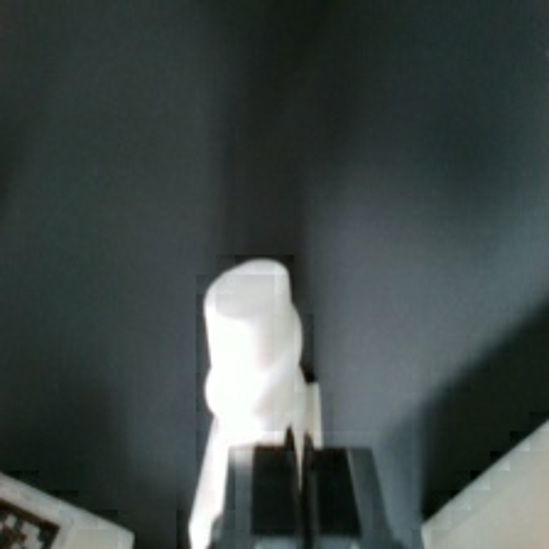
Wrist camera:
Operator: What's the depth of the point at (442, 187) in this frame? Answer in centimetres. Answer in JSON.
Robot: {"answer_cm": 10.0}
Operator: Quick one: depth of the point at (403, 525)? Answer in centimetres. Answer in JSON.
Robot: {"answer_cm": 12.3}
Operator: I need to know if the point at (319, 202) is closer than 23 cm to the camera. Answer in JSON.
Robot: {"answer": true}
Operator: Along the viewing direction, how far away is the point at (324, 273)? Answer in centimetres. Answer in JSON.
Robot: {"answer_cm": 10.7}
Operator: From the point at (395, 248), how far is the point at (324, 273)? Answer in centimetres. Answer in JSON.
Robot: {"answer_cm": 1.9}
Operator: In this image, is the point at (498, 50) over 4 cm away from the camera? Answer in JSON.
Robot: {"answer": true}
